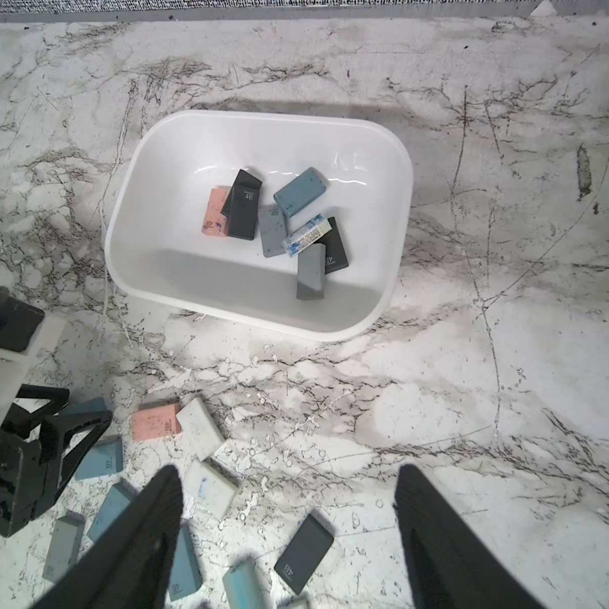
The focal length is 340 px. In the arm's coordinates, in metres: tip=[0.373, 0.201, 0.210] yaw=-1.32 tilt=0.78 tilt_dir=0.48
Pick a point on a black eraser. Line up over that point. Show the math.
Black eraser: at (301, 556)
Where the gripper would land: (345, 435)
Error right in the picture ≈ -0.035 m
Error up in the picture ≈ -0.082 m
Picture right, in the arm's axes = (cos(yaw), sin(yaw)) = (cos(-1.32), sin(-1.32)) = (0.248, -0.969)
Picture up, in the arm's axes = (-sin(yaw), cos(yaw)) = (0.969, 0.248)
Move = error right * picture right + error up * picture up = -0.035 * (0.248, -0.969) + (-0.082) * (0.969, 0.248) = (-0.088, 0.014) m
New position = tip + move = (0.373, 0.201) + (-0.088, 0.014) = (0.285, 0.215) m
Length of the move = sqrt((-0.088)^2 + 0.014^2) = 0.089 m
Lined up already (within 0.02 m)? 0.089 >= 0.02, so no
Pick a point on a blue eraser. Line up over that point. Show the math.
Blue eraser: at (187, 578)
Where the gripper would land: (345, 435)
Error right in the picture ≈ -0.129 m
Error up in the picture ≈ -0.103 m
Picture right, in the arm's axes = (cos(yaw), sin(yaw)) = (cos(-1.32), sin(-1.32)) = (0.248, -0.969)
Picture up, in the arm's axes = (-sin(yaw), cos(yaw)) = (0.969, 0.248)
Move = error right * picture right + error up * picture up = -0.129 * (0.248, -0.969) + (-0.103) * (0.969, 0.248) = (-0.132, 0.099) m
New position = tip + move = (0.373, 0.201) + (-0.132, 0.099) = (0.241, 0.300) m
Length of the move = sqrt((-0.132)^2 + 0.099^2) = 0.165 m
Lined up already (within 0.02 m)? 0.165 >= 0.02, so no
